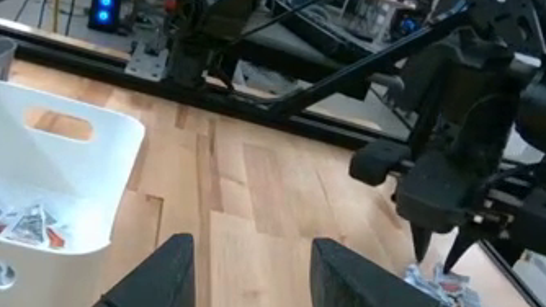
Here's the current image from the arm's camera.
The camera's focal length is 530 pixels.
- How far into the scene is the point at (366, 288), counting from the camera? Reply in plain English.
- The point at (366, 288) lies at roughly 0.083 m from the camera.
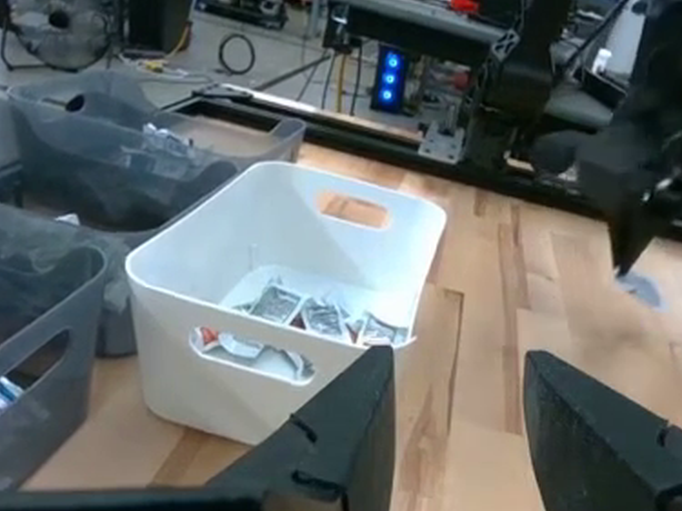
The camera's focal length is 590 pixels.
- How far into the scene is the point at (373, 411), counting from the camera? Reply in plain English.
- The point at (373, 411) lies at roughly 0.078 m from the camera.
